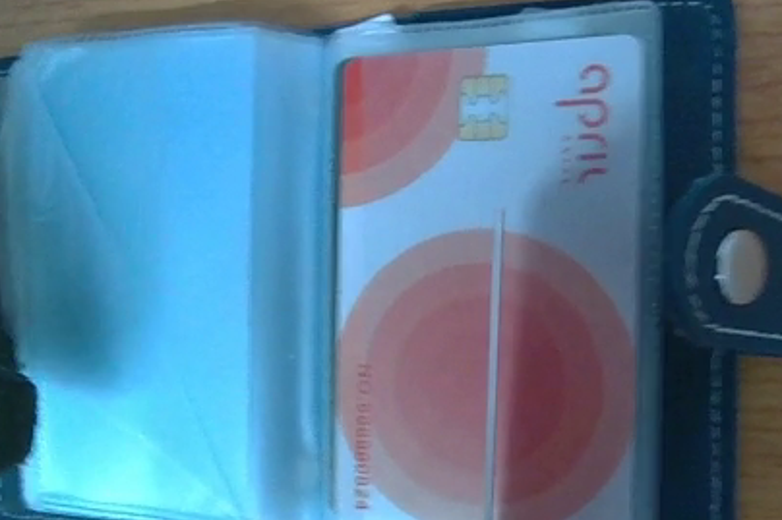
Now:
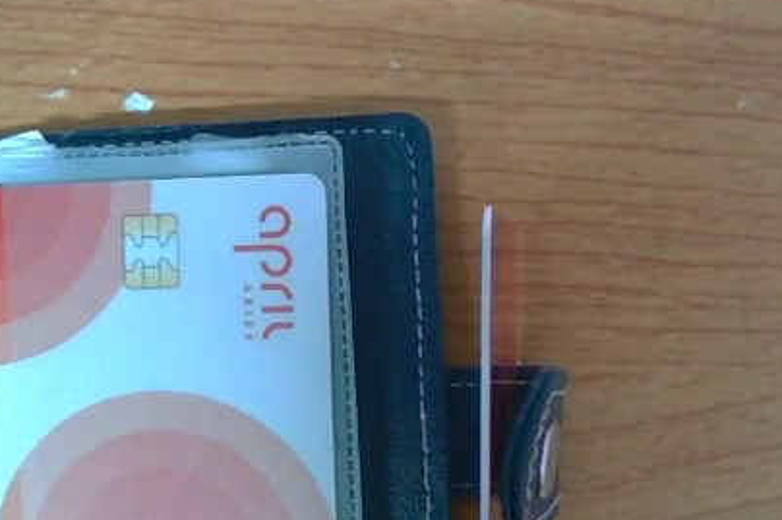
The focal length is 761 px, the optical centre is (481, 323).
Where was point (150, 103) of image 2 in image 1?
out of view
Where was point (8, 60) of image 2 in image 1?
out of view
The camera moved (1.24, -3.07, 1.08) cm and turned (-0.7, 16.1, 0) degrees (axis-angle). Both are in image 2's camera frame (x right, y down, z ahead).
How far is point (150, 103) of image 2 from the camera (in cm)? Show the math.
In image 1: out of view, so can't triangulate
Depth by eye ≈ 12.4 cm
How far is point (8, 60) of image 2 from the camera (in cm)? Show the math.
In image 1: out of view, so can't triangulate
Depth by eye ≈ 12.3 cm
